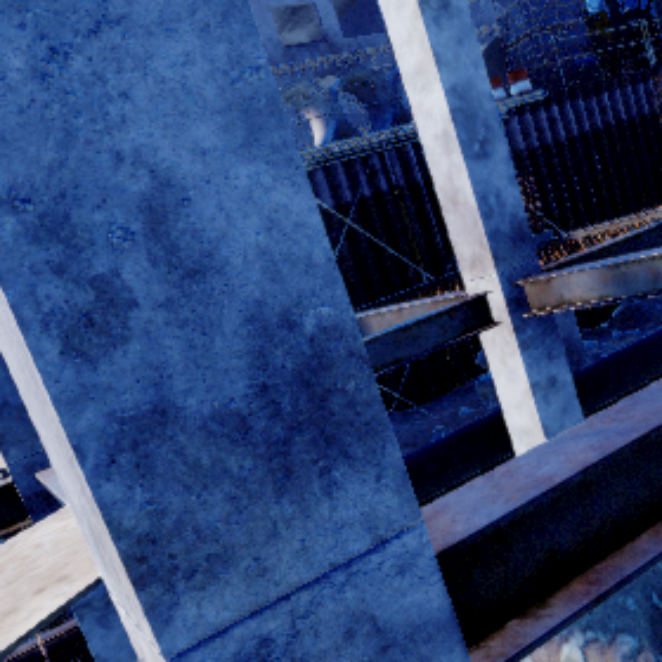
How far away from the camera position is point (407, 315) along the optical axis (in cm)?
1036

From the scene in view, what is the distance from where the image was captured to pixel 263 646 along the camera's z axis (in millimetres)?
1436

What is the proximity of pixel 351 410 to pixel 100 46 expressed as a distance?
797mm

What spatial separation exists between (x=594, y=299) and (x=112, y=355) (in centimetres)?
665

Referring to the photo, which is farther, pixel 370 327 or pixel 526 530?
pixel 370 327

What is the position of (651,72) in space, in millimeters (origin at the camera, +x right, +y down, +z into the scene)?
(9594, -7520, 23040)

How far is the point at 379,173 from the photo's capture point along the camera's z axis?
60.8ft

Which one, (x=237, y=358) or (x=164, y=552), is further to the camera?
(x=237, y=358)

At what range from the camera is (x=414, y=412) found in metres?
17.7

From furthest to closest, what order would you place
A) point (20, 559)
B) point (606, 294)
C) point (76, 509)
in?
1. point (606, 294)
2. point (20, 559)
3. point (76, 509)

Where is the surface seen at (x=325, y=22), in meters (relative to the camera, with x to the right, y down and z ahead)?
(-0.10, -17.03, 45.69)

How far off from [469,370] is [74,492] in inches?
715

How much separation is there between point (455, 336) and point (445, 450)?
2901 mm

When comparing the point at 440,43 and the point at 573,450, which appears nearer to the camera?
the point at 573,450

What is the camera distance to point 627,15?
27752 millimetres

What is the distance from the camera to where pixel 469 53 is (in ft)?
26.5

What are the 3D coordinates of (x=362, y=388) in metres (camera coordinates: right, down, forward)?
(0.07, 0.13, 1.58)

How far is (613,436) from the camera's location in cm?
218

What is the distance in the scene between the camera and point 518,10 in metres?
22.3

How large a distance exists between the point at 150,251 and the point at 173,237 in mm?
52

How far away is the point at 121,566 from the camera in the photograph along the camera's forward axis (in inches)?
54.0

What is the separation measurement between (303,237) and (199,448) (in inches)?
18.3

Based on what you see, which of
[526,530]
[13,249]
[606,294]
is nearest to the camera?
[13,249]
